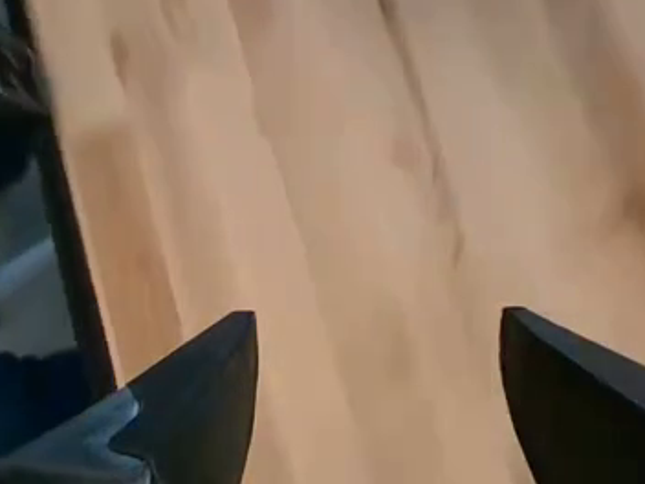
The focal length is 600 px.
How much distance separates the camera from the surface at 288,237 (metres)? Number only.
0.36
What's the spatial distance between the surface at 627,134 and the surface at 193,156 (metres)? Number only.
0.26
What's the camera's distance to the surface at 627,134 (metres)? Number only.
0.33
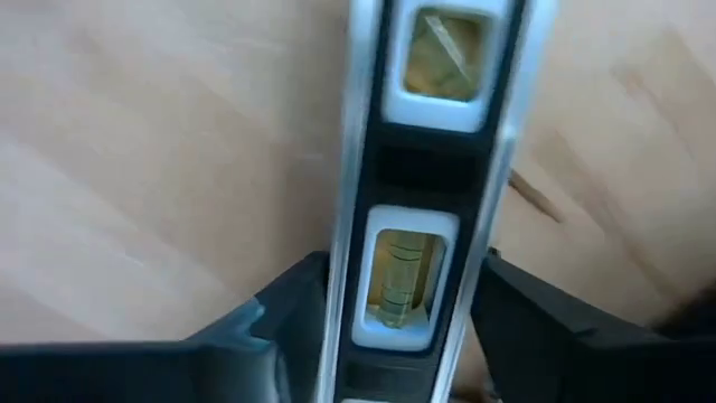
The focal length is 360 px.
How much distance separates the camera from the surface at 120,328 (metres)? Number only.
0.12
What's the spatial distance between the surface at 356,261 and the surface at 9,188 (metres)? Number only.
0.10
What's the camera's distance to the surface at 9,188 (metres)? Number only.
0.10
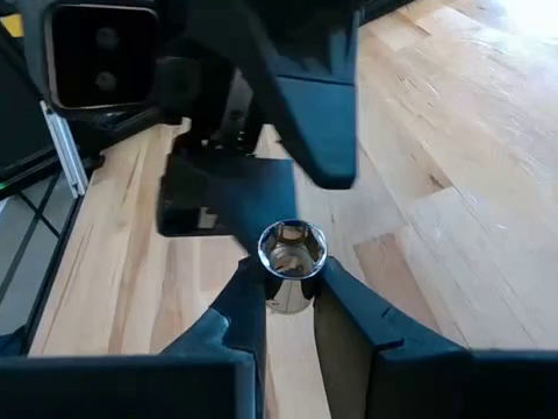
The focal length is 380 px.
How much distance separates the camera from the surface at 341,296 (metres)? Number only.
0.08
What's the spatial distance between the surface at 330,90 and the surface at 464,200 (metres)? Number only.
0.21
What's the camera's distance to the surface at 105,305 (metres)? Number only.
0.35
